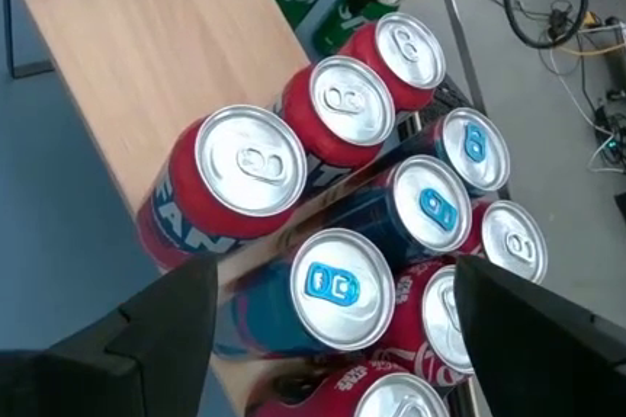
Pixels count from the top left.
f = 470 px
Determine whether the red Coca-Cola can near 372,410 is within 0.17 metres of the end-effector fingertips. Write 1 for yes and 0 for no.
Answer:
1
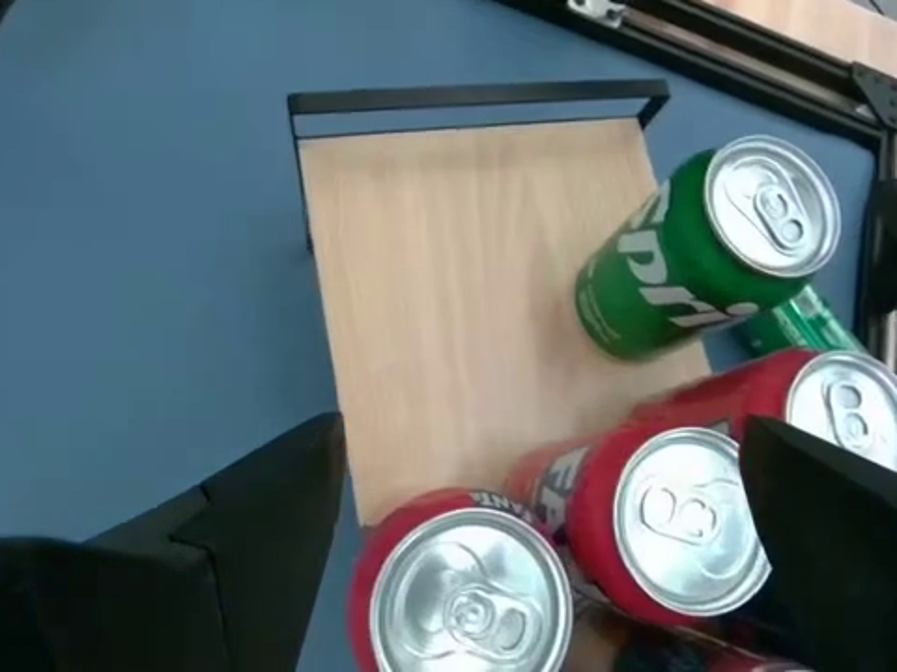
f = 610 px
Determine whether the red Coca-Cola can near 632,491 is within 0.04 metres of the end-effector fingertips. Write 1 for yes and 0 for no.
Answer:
0
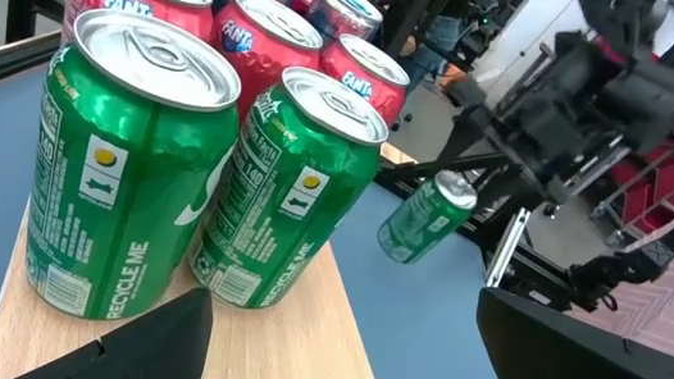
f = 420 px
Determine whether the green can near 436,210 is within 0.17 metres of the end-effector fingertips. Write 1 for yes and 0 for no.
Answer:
0
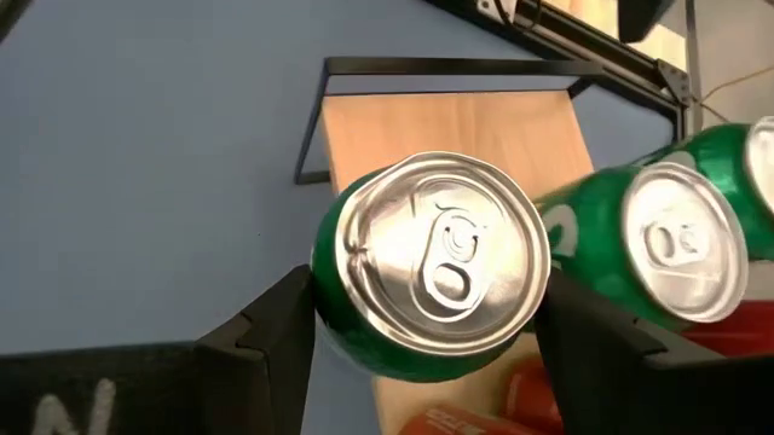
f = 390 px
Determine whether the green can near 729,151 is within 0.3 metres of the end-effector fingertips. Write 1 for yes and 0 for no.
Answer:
1
